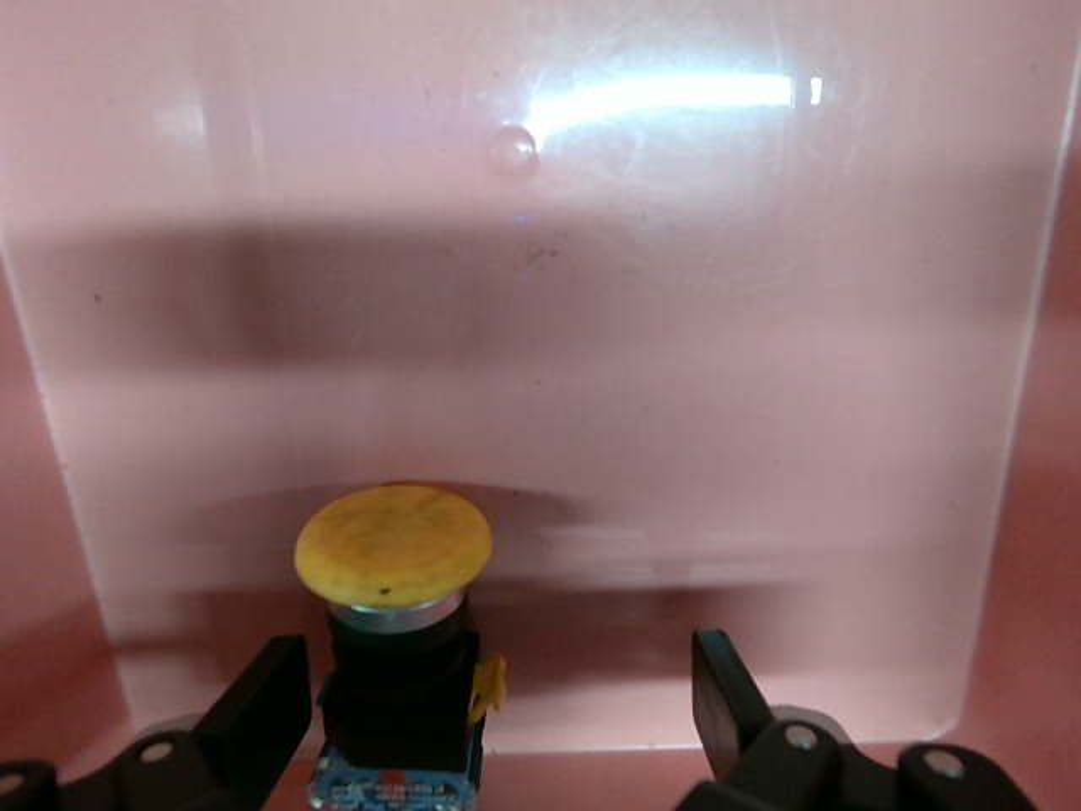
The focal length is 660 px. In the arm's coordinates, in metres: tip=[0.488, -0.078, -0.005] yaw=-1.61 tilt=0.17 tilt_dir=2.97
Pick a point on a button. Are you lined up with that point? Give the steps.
Button: pixel (396, 632)
Going straight down, the gripper lands at: (501, 646)
Error right in the image ≈ -0.018 m
Error up in the image ≈ 0.023 m
Image right, in the arm's axes = (cos(yaw), sin(yaw)) = (cos(-1.61), sin(-1.61)) = (-0.039, -0.999)
Image up, in the arm's axes = (-sin(yaw), cos(yaw)) = (0.999, -0.039)
Move = error right × image right + error up × image up = -0.018 × (-0.039, -0.999) + 0.023 × (0.999, -0.039) = (0.024, 0.017) m
Goal = tip + move = (0.488, -0.078) + (0.024, 0.017) = (0.512, -0.061) m
Length of the move = √(0.024² + 0.017²) = 0.029 m
Lined up (within 0.02 m)? 0.029 ≥ 0.02, so no
